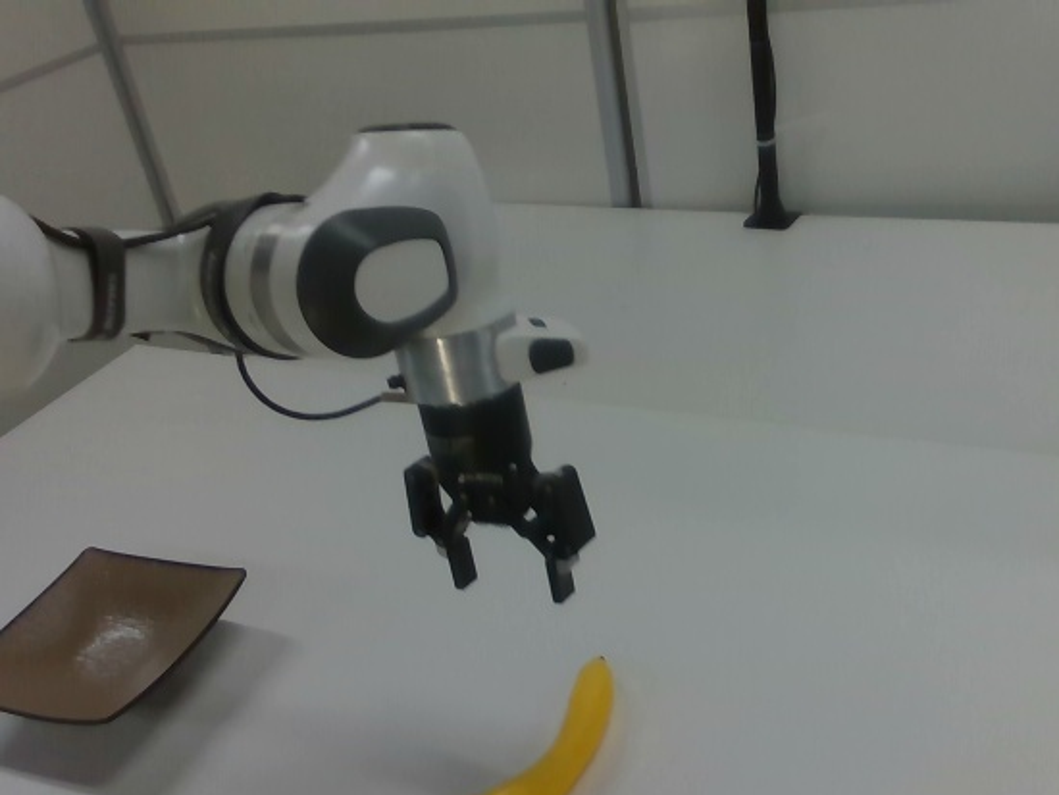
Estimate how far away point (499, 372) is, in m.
0.789
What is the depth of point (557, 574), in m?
0.852
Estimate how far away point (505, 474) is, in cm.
82.9
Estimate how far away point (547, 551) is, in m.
0.839
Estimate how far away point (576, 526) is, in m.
0.843
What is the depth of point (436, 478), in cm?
87.4
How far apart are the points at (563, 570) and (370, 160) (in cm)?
31.5
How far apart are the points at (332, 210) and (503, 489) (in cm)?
24.0
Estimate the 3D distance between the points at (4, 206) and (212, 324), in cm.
20.1
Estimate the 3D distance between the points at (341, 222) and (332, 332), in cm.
6.4
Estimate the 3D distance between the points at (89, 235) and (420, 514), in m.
0.313
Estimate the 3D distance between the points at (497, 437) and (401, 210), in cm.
17.4
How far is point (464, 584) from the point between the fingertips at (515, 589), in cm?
4.3
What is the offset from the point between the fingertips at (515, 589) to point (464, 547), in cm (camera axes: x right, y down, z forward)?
-4.0, -3.1, 1.3
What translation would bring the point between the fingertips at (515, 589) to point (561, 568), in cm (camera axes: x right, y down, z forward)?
3.7, -2.0, -4.3
